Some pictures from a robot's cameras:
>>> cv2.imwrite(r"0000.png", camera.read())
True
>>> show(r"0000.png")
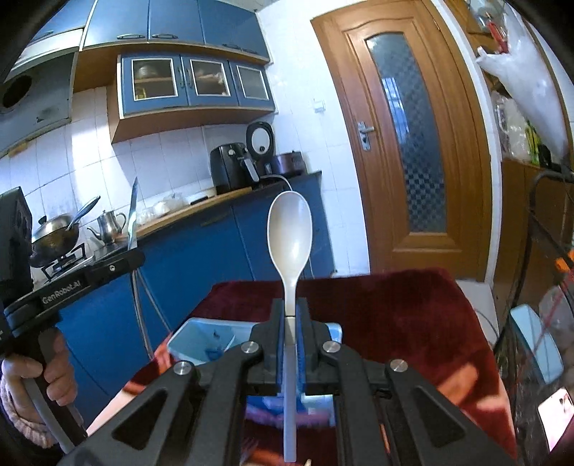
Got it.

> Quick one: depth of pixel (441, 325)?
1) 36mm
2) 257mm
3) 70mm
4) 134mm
2) 257mm
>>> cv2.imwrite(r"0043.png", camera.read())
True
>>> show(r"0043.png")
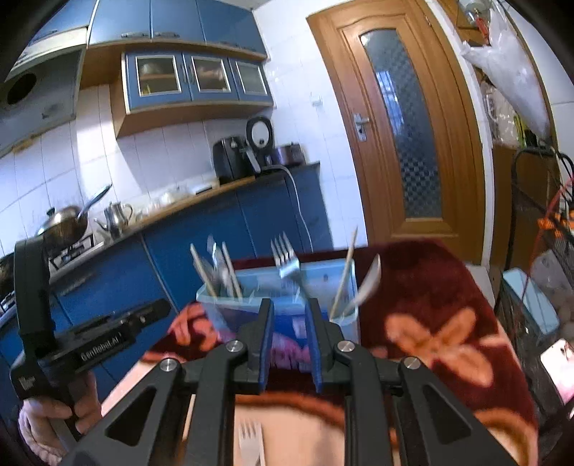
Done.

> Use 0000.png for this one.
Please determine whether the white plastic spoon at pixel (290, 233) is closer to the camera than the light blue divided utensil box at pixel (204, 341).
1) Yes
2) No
1) Yes
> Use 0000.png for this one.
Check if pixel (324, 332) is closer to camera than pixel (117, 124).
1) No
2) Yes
2) Yes
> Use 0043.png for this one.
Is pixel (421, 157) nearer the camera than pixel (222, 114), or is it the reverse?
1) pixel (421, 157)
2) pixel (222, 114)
1) pixel (421, 157)
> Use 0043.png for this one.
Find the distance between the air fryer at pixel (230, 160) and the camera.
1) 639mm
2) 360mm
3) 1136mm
3) 1136mm
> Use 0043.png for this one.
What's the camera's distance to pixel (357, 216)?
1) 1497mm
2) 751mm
1) 1497mm
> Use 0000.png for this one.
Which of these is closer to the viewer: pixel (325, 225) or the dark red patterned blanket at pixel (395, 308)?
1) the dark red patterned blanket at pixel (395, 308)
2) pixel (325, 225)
1) the dark red patterned blanket at pixel (395, 308)
